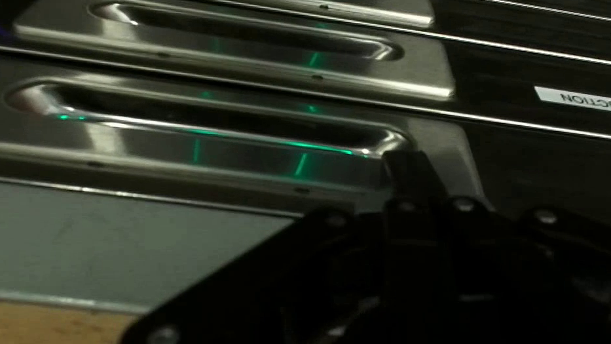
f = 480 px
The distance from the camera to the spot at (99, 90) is 20 cm.
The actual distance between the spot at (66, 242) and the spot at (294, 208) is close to 7 cm.
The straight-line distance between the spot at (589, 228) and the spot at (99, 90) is 18 cm.
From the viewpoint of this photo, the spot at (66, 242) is 14 cm away.
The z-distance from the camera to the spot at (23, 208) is 15 cm.
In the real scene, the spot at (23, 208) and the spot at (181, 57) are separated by 10 cm, point to point.
